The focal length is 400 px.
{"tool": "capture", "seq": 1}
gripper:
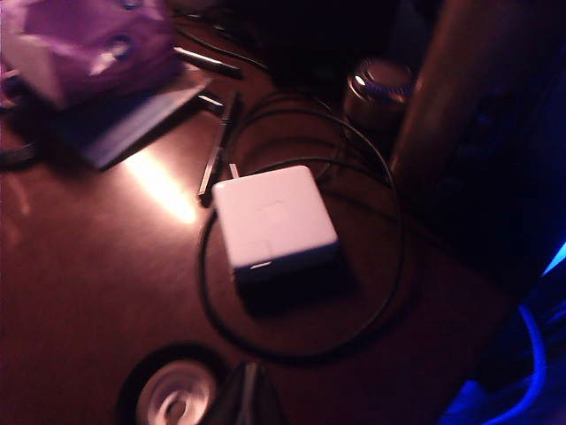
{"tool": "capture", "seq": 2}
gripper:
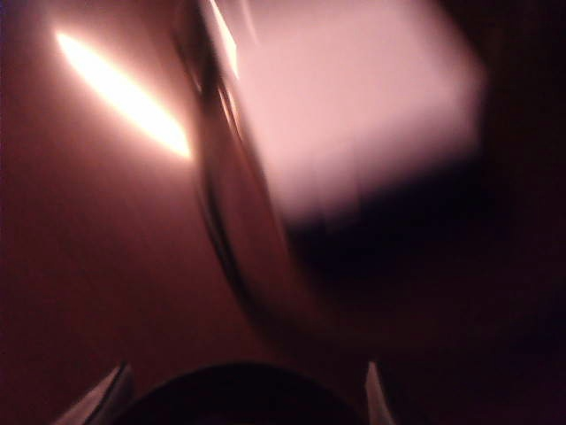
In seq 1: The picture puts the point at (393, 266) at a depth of 30.5 cm.
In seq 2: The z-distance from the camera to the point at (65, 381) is 14.4 cm.
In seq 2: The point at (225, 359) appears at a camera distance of 14.6 cm.
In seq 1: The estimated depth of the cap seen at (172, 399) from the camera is 21.0 cm.
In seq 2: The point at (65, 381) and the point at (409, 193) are 14.2 cm apart.
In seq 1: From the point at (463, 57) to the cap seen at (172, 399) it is 24.7 cm.
